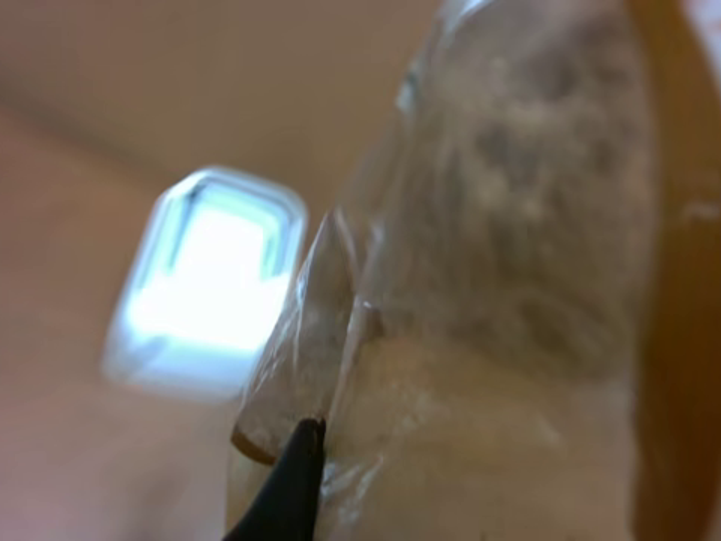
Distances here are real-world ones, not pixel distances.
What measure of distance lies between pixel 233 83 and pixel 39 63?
16.7 centimetres

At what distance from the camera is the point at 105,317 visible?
330mm

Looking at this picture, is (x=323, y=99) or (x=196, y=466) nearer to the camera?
(x=196, y=466)

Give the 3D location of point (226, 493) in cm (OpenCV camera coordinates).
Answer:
(-8.3, 13.8, 29.6)

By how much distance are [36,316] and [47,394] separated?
5.7 cm

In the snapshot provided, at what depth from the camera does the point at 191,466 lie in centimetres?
29.7

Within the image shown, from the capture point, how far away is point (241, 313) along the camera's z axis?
302 mm

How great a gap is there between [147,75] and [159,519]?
30.6 centimetres

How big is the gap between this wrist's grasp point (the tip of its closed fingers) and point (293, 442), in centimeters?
1.6

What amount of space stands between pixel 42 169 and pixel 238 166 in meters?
0.16

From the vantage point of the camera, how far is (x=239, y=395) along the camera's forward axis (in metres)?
0.34

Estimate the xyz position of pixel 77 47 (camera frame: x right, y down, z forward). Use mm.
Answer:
(-213, -168, 352)

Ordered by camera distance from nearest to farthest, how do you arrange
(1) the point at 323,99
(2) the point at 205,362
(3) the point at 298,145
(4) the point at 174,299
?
(4) the point at 174,299
(2) the point at 205,362
(1) the point at 323,99
(3) the point at 298,145

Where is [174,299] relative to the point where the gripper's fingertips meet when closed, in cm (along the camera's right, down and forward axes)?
(-10.6, -1.7, 19.4)

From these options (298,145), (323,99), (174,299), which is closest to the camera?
(174,299)

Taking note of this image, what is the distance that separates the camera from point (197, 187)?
12.49 inches

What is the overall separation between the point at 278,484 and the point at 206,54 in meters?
0.34

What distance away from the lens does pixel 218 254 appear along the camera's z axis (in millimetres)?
309

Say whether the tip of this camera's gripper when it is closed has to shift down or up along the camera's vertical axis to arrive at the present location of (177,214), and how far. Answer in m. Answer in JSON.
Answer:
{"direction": "up", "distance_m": 0.071}

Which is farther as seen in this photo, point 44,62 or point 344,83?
point 44,62

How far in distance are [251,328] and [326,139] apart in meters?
0.15

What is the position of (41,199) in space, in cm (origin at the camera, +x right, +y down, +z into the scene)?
(-24.8, -5.6, 36.2)

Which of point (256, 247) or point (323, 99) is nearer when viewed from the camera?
point (256, 247)

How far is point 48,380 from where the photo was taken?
0.954 ft

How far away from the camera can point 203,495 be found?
0.956 ft

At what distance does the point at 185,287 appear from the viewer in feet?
0.96
